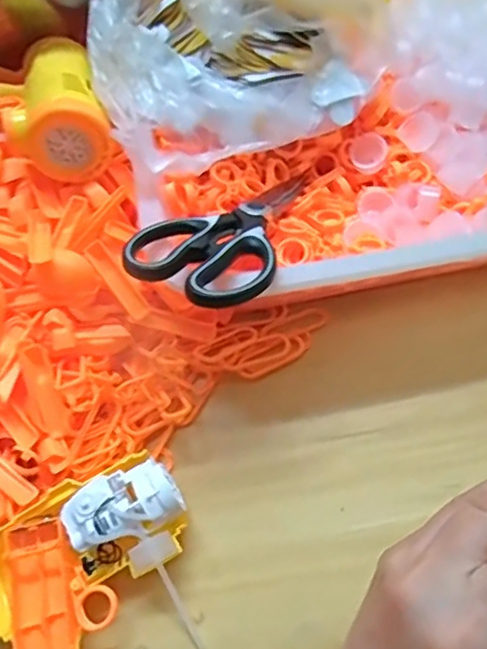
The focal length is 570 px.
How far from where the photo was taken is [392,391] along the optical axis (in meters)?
0.424

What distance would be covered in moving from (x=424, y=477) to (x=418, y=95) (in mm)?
305

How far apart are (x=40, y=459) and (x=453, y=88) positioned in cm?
41.0

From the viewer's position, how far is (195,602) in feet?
1.204

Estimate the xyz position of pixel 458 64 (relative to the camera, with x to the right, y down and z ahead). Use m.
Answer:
(0.171, -0.207, 0.441)

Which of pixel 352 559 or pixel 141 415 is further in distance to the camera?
pixel 141 415

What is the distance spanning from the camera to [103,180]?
0.442 meters

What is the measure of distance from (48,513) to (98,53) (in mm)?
311

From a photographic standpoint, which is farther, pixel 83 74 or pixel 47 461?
pixel 83 74

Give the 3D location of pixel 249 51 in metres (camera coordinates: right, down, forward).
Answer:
(0.005, -0.212, 0.442)

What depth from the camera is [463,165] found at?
43.3 centimetres

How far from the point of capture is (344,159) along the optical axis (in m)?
0.463

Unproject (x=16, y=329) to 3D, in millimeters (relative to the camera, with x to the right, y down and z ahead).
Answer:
(-154, 3, 407)

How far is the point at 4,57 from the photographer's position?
0.489m

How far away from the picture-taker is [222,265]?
342mm

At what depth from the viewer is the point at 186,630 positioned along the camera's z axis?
14.17 inches

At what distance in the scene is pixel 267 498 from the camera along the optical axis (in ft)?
1.276

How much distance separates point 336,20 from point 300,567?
39.5 cm

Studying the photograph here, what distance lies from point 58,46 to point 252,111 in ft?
0.549

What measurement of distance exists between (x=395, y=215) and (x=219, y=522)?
0.251 meters

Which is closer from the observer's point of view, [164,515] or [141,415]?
[164,515]
